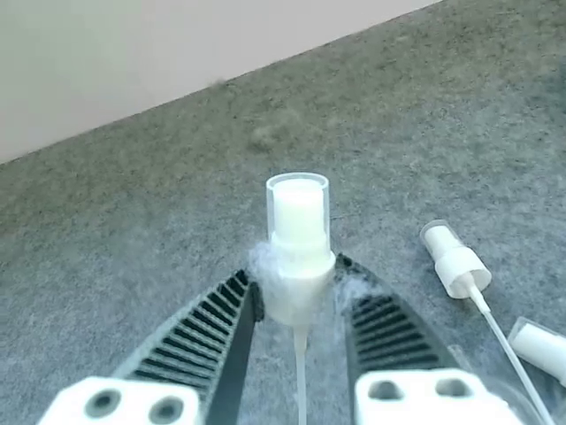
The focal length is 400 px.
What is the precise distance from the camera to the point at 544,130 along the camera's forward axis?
26.0 centimetres

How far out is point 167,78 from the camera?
0.393 m

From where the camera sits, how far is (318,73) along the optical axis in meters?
0.366

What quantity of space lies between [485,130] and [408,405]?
0.250 m

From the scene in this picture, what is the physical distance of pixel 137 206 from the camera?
0.328 meters

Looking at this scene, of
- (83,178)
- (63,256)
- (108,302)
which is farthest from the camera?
(83,178)

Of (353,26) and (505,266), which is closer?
(505,266)

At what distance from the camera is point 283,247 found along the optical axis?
11.0cm

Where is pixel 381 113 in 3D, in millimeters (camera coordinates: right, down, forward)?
(77, -77, 313)

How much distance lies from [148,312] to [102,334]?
33 millimetres

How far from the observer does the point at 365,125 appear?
1.016 feet

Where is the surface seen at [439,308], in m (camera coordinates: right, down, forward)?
(0.082, 0.051, 0.211)

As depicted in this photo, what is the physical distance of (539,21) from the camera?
12.71 inches

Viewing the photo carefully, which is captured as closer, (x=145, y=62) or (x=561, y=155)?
(x=561, y=155)

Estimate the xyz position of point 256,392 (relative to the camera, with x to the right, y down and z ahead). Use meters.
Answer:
(-0.014, 0.096, 0.212)

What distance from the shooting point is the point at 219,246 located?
0.279 m

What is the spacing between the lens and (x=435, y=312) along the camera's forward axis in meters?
0.210

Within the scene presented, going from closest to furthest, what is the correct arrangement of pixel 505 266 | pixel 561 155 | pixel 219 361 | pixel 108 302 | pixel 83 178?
pixel 219 361 < pixel 505 266 < pixel 561 155 < pixel 108 302 < pixel 83 178

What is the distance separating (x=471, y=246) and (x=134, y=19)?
32.4cm

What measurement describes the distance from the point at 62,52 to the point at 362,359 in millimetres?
386

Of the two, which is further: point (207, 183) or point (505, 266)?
point (207, 183)

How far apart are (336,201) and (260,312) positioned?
0.532 feet

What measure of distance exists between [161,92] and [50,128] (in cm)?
12.1
